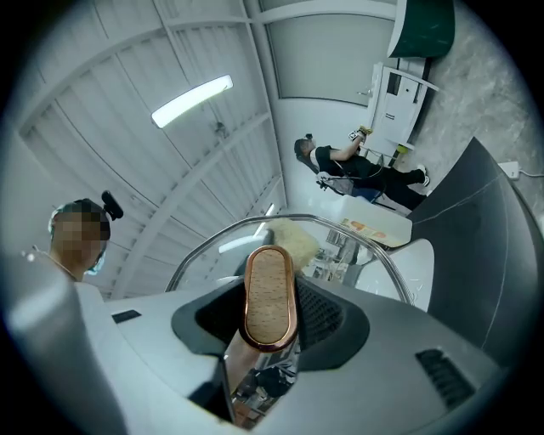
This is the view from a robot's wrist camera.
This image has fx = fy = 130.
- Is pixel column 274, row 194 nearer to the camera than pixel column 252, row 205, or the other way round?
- Pixel column 252, row 205
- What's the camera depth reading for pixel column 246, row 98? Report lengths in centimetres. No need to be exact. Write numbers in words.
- One hundred ninety-six centimetres
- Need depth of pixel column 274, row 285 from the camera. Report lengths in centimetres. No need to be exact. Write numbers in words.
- Nine centimetres
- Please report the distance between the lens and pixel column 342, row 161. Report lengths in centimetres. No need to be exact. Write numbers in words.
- One hundred four centimetres
